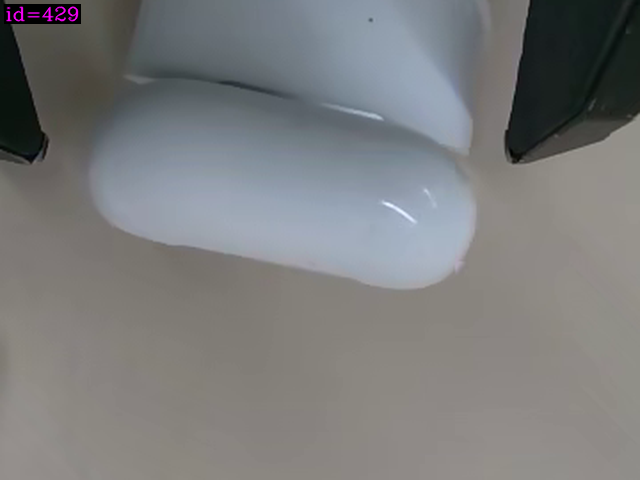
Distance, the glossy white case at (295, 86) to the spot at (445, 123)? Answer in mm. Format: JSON {"result_mm": 20}
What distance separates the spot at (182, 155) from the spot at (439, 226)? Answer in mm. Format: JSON {"result_mm": 32}
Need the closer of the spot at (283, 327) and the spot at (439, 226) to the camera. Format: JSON {"result": "spot at (439, 226)"}
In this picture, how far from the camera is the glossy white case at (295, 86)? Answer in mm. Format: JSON {"result_mm": 88}
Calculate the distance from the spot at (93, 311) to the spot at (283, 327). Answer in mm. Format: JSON {"result_mm": 29}
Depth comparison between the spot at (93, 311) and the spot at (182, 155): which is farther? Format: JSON {"result": "spot at (93, 311)"}
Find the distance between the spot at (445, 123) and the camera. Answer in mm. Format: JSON {"result_mm": 92}
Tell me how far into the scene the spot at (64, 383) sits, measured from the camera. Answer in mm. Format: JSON {"result_mm": 110}
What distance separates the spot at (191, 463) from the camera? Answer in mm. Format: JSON {"result_mm": 115}
